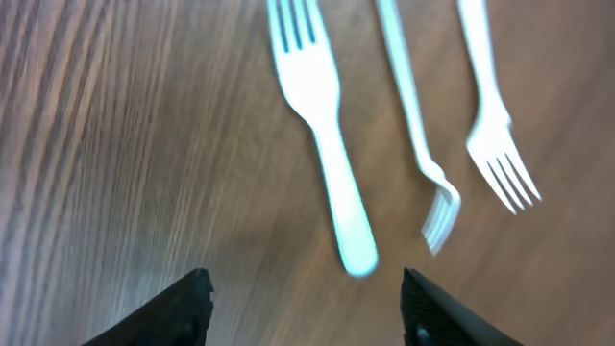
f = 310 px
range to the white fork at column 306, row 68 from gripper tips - 0.092 metres.
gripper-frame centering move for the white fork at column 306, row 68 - Left: 0.001 metres / up: 0.053 metres.
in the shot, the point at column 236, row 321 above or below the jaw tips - Below.
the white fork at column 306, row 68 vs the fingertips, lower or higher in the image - Higher.
